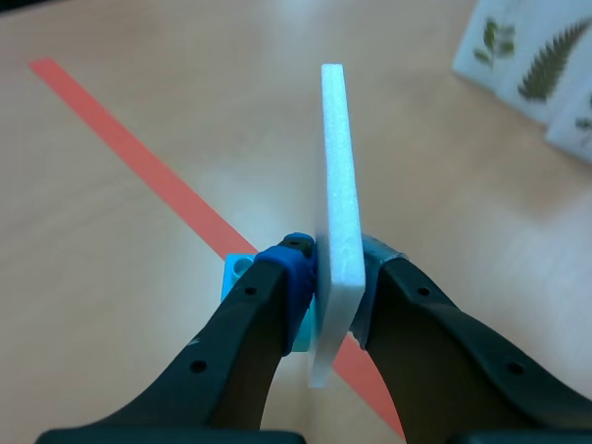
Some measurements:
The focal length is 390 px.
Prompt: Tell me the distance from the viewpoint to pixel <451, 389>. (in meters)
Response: 0.073

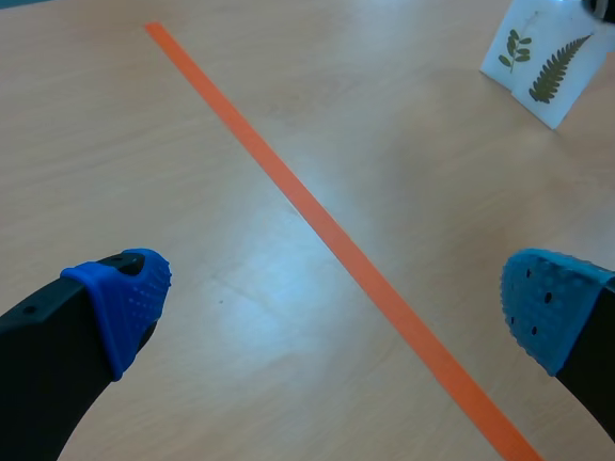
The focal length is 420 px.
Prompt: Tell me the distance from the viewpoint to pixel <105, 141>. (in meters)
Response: 0.353

